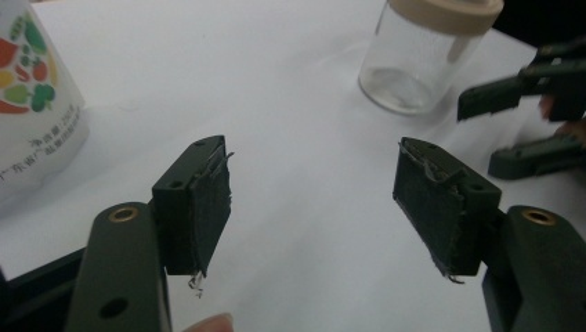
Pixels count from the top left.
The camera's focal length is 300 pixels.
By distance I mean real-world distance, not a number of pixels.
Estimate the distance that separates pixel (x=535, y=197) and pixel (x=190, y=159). 26.1 cm
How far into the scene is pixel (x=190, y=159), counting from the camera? 8.8 cm
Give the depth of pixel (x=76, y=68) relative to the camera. 24.4 cm
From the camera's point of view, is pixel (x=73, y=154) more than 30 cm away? no
